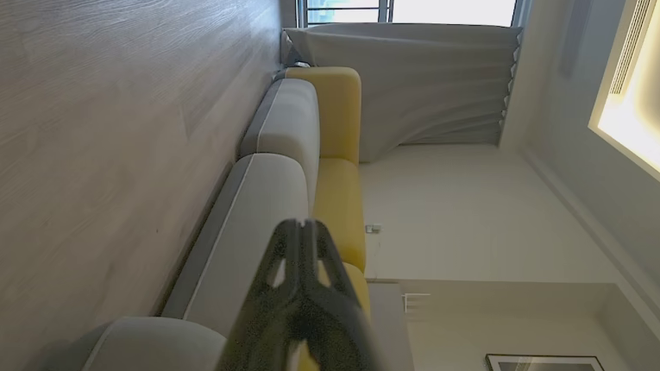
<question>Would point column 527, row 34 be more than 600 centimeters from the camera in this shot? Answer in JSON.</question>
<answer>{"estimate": false}</answer>
